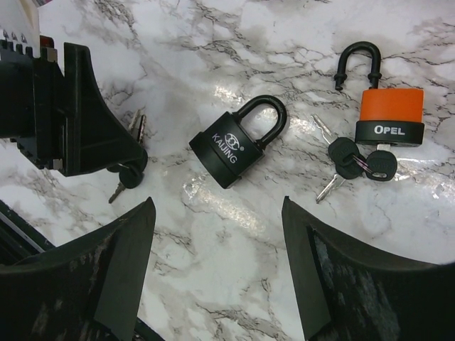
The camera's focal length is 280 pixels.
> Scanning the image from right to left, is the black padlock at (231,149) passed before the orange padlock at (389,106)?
No.
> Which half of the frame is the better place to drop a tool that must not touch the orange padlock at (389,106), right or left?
Left.
